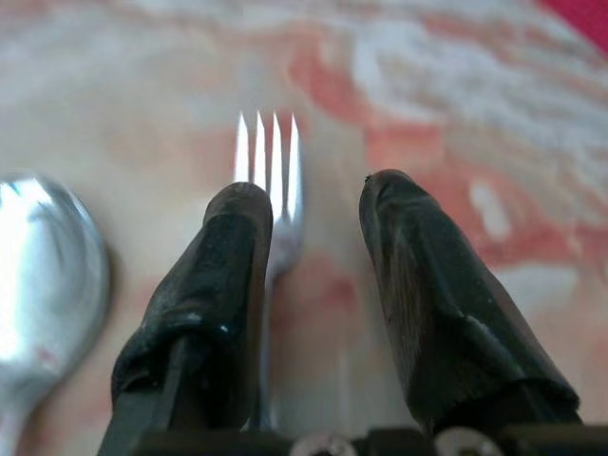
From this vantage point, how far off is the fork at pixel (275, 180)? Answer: Roughly 5.8 in from the viewpoint.
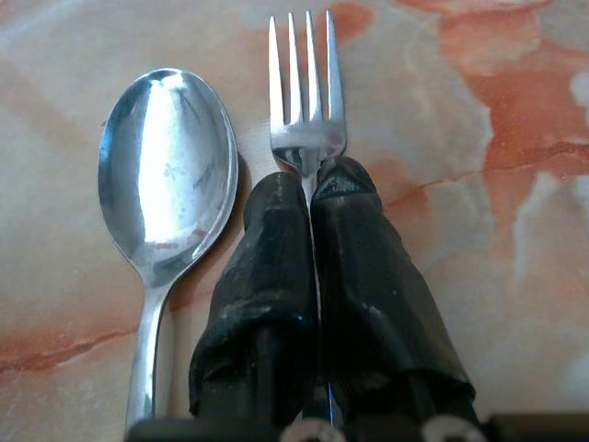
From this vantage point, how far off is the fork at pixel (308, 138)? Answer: Roughly 4.6 in from the viewpoint.
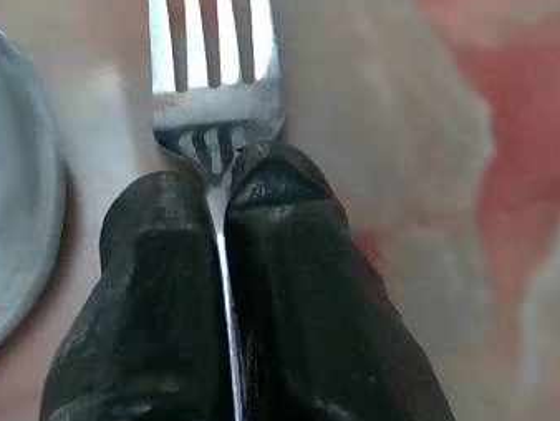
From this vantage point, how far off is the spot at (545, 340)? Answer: Roughly 4.3 in from the viewpoint.
